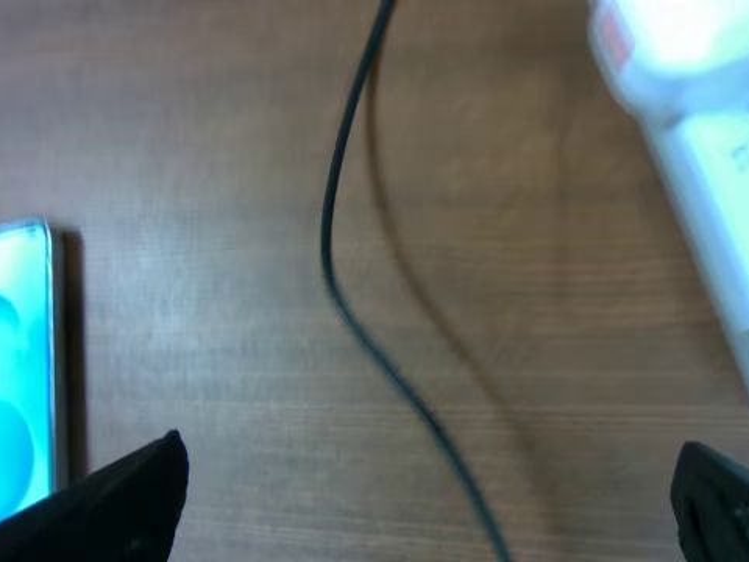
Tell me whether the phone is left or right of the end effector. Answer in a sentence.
For alignment with the phone, the direction of travel is left.

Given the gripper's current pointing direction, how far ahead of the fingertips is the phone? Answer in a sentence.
In the pointing direction, the distance still to close between the jaws and the phone is 0.093m.

